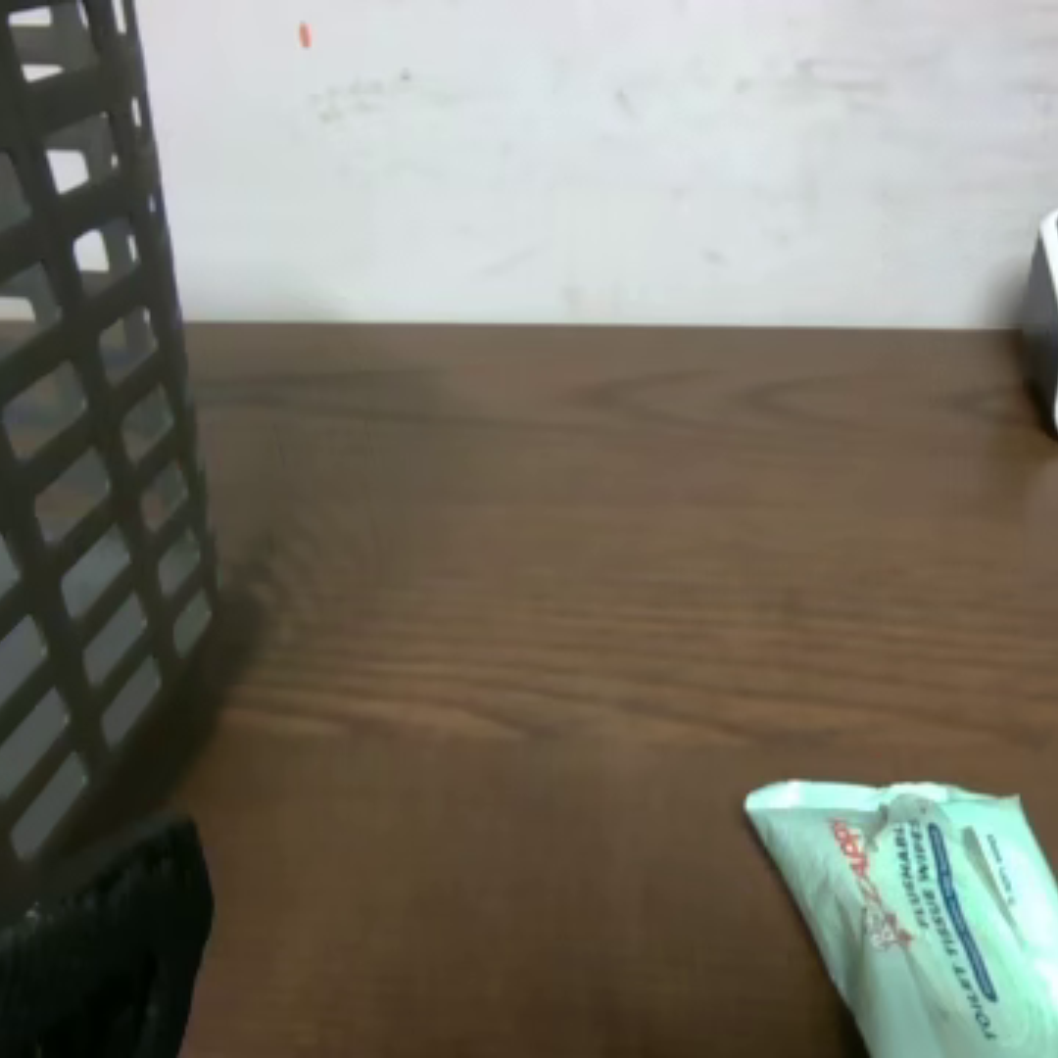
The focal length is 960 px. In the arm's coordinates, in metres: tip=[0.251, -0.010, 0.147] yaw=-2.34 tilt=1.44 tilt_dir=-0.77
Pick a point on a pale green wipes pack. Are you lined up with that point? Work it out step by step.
Pale green wipes pack: at (941, 912)
Spot straight below the gripper: below the image
Offset right in the image: about 0.072 m
Offset up in the image: about 0.082 m
Image right, in the arm's axes = (cos(yaw), sin(yaw)) = (cos(-2.34), sin(-2.34)) = (-0.696, -0.718)
Image up, in the arm's axes = (-sin(yaw), cos(yaw)) = (0.718, -0.696)
Move = offset right * image right + offset up * image up = 0.072 * (-0.696, -0.718) + 0.082 * (0.718, -0.696) = (0.009, -0.109) m
Goal = tip + move = (0.251, -0.010) + (0.009, -0.109) = (0.260, -0.119) m
Length of the move = sqrt(0.009^2 + (-0.109)^2) = 0.109 m
Lined up (within 0.02 m)? 0.109 >= 0.02, so no
